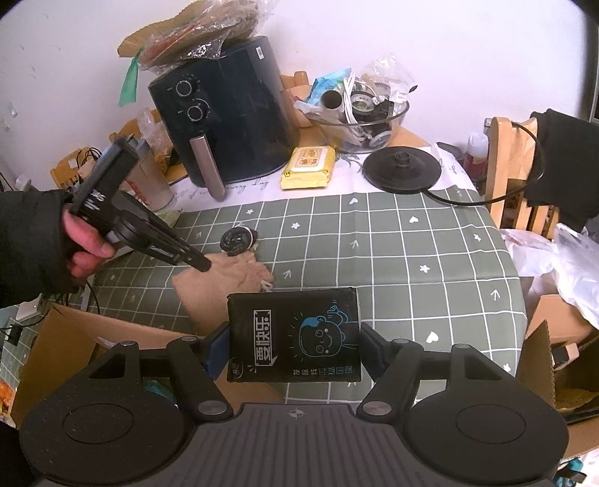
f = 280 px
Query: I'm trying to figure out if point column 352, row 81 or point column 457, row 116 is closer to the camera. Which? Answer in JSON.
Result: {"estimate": "point column 352, row 81"}
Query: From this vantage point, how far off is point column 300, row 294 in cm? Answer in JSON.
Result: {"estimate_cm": 13.0}
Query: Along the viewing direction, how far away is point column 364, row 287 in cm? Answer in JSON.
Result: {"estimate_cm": 35.6}
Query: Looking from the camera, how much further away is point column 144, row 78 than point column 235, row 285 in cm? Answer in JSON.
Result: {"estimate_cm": 37.8}
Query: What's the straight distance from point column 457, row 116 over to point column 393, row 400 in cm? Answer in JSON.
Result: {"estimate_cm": 89.6}
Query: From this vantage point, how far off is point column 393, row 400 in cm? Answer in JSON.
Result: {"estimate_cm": 5.7}
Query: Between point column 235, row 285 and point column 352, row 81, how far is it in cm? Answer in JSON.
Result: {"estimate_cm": 40.6}
